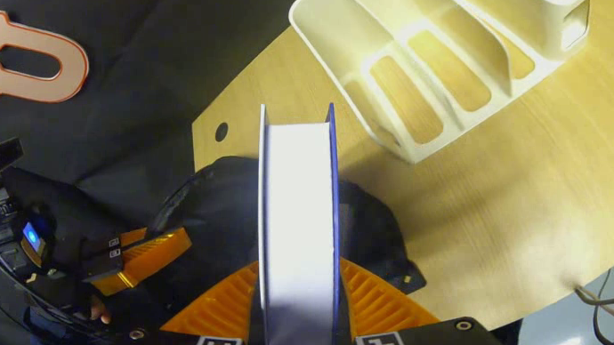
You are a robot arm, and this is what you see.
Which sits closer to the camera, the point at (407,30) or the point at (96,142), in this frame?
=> point at (407,30)
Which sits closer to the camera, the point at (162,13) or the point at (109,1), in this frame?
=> point at (109,1)
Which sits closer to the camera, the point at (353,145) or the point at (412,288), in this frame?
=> point at (412,288)
